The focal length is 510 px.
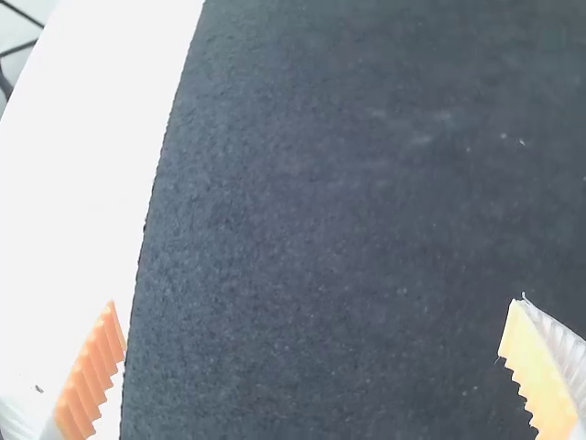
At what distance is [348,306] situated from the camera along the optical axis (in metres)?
0.342

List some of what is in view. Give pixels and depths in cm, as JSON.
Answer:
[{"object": "white table", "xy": [73, 183], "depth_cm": 43.2}]

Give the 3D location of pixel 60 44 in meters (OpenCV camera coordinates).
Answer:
(-0.328, -0.238, 0.530)

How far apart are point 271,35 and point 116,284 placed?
274mm

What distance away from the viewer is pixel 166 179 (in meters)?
0.402

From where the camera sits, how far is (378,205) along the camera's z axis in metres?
0.371

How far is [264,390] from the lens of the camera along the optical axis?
0.324 meters

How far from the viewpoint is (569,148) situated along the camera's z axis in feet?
1.233

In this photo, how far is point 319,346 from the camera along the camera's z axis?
1.092 ft

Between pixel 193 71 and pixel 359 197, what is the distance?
0.690 ft

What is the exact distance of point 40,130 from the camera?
470 millimetres

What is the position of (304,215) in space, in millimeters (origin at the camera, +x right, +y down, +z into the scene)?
(-8, -10, 374)

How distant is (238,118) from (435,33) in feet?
0.674

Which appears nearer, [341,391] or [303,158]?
[341,391]

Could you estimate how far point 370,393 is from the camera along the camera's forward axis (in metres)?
0.316

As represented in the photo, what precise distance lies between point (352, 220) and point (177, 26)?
0.311 meters

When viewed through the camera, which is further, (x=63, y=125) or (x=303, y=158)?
(x=63, y=125)

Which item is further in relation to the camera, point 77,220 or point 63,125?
point 63,125
